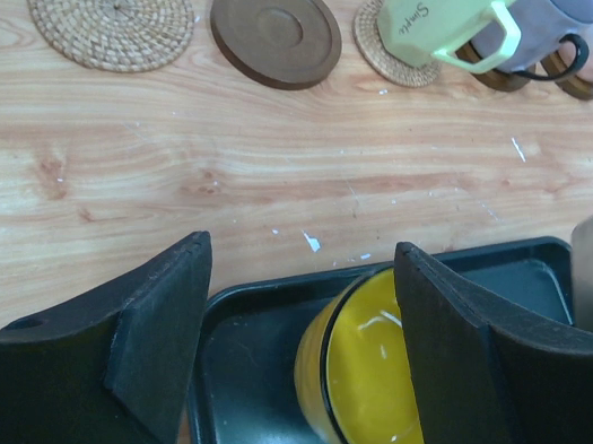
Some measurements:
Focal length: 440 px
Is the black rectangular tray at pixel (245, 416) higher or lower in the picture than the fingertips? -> lower
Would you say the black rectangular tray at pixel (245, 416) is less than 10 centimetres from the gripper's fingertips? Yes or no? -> no
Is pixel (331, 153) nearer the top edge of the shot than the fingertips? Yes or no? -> yes
